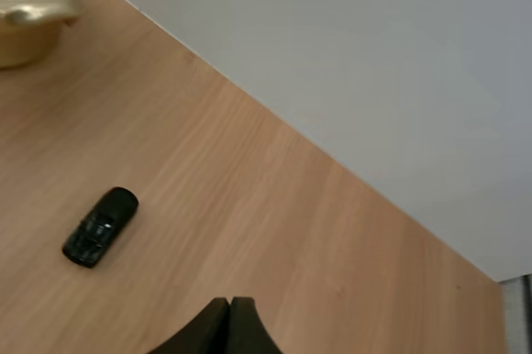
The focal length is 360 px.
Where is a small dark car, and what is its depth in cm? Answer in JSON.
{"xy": [92, 238], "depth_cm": 26.1}
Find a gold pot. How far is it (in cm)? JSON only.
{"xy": [18, 23], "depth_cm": 23.2}
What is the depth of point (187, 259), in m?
0.308
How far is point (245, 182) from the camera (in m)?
0.373
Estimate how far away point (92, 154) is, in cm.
30.3
